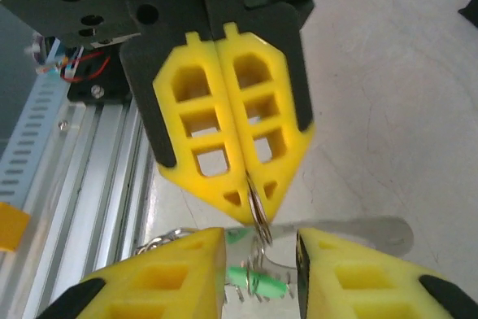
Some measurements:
Side of the flat silver metal tag at column 366, row 231 with respect to the end effector: left or right?
right
Tool tip moves 300 mm along its heading. Still short of the flat silver metal tag at column 366, row 231 afterwards? Answer yes or no.
no
